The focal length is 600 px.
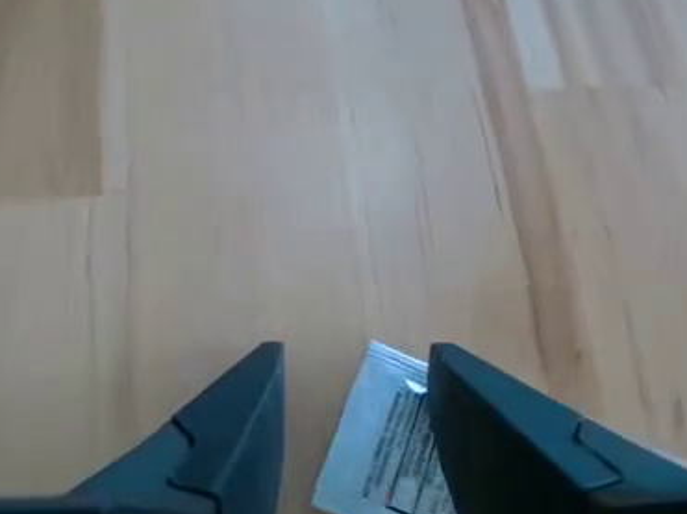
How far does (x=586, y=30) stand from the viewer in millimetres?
137

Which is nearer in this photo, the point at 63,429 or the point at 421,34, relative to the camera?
the point at 63,429

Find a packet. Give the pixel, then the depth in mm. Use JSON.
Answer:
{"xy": [393, 457], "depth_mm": 103}

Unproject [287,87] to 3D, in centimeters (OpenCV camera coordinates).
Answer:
(-1.1, -3.4, 12.0)

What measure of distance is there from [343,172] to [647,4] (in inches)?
3.33

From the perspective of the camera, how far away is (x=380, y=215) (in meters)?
0.116

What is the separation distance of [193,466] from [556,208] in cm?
9.0

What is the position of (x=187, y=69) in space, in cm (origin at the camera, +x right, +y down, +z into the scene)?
(-3.1, -3.7, 11.8)

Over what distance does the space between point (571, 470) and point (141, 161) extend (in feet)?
0.287

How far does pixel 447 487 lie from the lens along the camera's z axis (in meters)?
0.103

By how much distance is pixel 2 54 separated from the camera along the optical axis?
11.2 cm

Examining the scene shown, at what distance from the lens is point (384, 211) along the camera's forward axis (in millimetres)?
116

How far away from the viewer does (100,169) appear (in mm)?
109

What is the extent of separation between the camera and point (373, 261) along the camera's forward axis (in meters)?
0.113

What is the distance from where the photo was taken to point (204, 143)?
114mm

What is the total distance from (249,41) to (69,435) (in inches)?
3.24

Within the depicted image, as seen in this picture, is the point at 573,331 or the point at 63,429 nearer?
the point at 63,429
